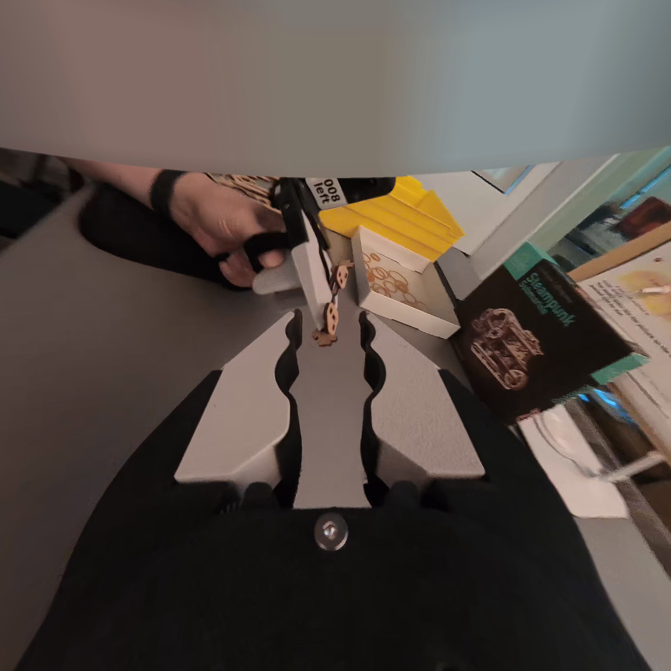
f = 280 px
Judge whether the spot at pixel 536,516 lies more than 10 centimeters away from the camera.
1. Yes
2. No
2.
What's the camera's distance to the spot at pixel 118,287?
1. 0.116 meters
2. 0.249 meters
2.
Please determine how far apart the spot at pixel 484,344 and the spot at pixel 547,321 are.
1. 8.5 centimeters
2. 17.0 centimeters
1.
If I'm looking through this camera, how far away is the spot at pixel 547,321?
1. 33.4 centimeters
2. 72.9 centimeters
1.
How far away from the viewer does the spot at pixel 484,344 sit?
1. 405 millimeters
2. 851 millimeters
1.
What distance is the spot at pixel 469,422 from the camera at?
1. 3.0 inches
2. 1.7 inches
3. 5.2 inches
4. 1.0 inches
1.
